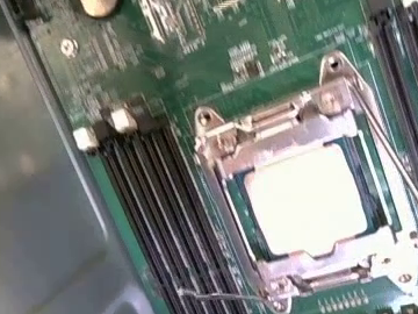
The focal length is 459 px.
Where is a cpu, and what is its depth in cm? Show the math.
Pixel: (306, 200)
Opposite edges: (258, 223), (354, 182)
Apparent span = sqrt((354 - 258)**2 + (223 - 182)**2) = 104 px
Real span ~ 4.2 cm
Depth = focal length * real span / apparent span = 459 * 4.2 / 104 = 18.5 cm
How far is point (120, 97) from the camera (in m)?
0.207
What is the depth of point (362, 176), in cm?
18.3
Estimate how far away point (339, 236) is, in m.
0.190
